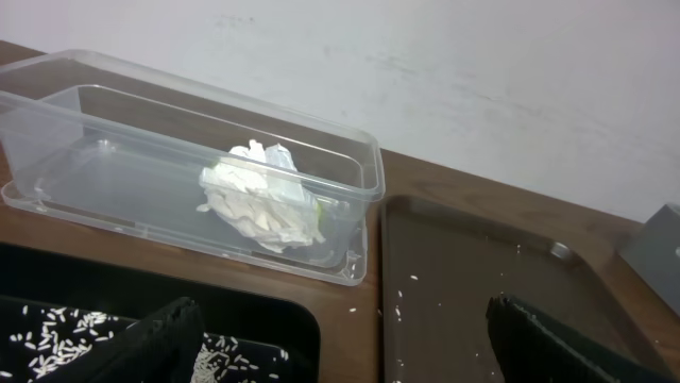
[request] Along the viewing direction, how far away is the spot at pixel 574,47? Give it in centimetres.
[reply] Approximately 53.1 centimetres.
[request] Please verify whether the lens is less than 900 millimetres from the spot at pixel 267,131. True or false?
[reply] True.
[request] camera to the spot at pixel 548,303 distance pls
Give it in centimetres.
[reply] Approximately 38.9 centimetres.
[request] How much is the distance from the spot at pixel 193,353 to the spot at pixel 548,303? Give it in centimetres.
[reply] Approximately 41.1 centimetres.
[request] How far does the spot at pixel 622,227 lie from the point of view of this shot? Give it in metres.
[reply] Approximately 0.650 metres.
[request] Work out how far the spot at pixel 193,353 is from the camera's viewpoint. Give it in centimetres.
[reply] Approximately 9.5 centimetres.
